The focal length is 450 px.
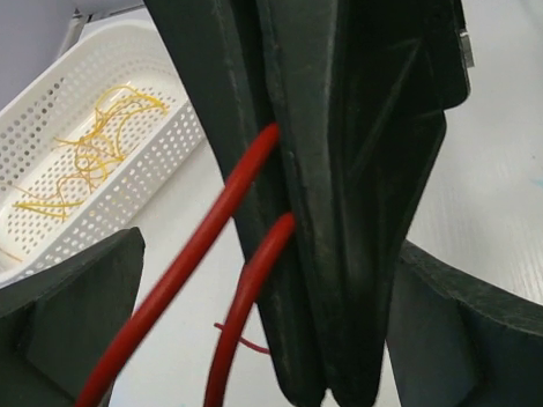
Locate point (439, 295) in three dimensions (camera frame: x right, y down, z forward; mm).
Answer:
(34, 18, 91)

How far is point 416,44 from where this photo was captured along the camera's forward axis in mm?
103

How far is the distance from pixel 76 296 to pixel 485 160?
16.69 inches

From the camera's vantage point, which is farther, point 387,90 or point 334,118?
point 387,90

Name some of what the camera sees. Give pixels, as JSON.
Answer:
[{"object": "dark red cable", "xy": [217, 213]}]

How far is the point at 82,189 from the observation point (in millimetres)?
573

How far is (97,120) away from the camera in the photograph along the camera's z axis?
63.0cm

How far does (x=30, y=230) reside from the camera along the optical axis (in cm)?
56.3

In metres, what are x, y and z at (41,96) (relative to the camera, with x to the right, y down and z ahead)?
(-0.304, -0.141, 0.589)

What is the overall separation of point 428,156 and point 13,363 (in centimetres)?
9.7

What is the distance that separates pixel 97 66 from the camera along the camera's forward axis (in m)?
0.620

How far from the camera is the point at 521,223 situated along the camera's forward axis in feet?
1.304

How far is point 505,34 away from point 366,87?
1.673 ft

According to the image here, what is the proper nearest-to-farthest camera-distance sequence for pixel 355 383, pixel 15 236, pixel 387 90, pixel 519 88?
pixel 355 383 → pixel 387 90 → pixel 519 88 → pixel 15 236

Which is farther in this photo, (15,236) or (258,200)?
(15,236)

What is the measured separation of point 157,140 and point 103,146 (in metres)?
0.165

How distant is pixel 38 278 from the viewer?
0.330 ft

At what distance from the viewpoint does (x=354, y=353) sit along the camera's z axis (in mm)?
71
